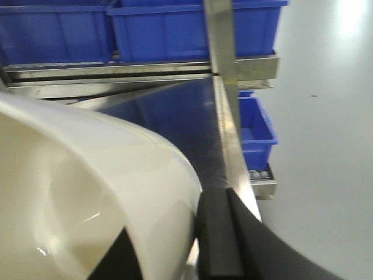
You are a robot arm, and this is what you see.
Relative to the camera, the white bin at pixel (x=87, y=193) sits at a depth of 0.165 m.
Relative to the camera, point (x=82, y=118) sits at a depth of 0.102 m.
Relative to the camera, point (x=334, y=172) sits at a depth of 1.367 m.
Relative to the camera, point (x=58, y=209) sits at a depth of 0.165 m.
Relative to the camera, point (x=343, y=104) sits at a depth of 1.717 m.
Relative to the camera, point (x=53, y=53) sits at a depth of 0.845 m.
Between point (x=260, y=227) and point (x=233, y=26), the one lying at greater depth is point (x=233, y=26).
